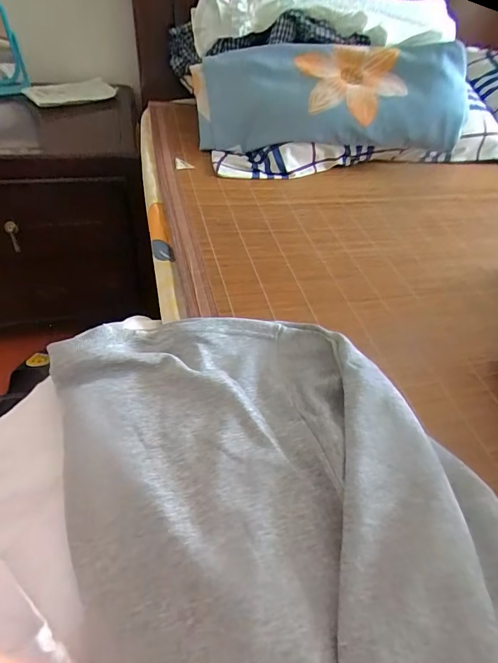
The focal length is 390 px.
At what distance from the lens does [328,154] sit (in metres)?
0.726

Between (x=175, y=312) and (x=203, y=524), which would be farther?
(x=175, y=312)

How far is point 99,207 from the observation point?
809 mm

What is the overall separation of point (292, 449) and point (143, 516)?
13.4 cm

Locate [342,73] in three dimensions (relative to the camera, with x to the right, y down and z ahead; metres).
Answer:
(0.167, -0.460, 0.697)

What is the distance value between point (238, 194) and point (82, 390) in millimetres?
433

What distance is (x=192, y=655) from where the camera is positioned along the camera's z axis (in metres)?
0.255

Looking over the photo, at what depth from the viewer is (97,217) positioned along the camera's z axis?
823mm

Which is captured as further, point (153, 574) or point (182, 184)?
point (182, 184)

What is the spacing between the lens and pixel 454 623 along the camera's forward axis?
239 millimetres

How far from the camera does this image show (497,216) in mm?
686

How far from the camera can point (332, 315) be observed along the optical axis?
1.590 ft

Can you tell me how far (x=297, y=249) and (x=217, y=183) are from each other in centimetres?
21.5

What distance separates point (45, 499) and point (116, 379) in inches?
4.79

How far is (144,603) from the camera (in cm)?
27.9

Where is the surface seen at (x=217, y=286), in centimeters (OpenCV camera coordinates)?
(-4.1, -5.8, 49.9)

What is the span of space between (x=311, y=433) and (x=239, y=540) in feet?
0.356

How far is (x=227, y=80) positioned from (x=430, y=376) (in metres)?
0.618

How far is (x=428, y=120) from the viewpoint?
69.2 cm

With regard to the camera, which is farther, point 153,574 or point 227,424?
point 227,424

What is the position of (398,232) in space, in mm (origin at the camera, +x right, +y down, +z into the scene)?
(239, -158, 623)

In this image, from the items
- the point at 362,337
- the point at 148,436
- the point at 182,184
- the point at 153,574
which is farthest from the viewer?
the point at 182,184

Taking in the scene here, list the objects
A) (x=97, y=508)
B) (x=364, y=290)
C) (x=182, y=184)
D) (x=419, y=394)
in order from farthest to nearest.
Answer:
(x=182, y=184) → (x=364, y=290) → (x=419, y=394) → (x=97, y=508)
